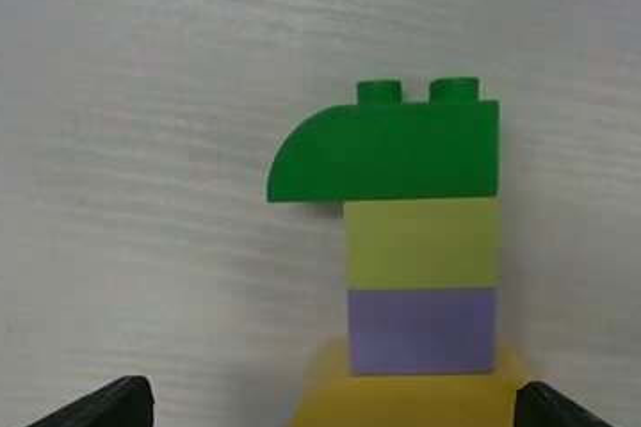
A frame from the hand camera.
<question>For the gripper to distance itself from the dark green curved brick at (381, 148), does it need to move left or right? Return JSON.</question>
<answer>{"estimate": "left"}</answer>
<question>Straight-line check: does the purple brick at (405, 331) lie within 10 millimeters of the fingertips? Return JSON.</question>
<answer>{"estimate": false}</answer>
<question>Using the purple brick at (405, 331) as the anchor, which vertical direction in the image is the dark green curved brick at (381, 148)? Answer up or down. Return JSON.</question>
<answer>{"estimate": "up"}</answer>
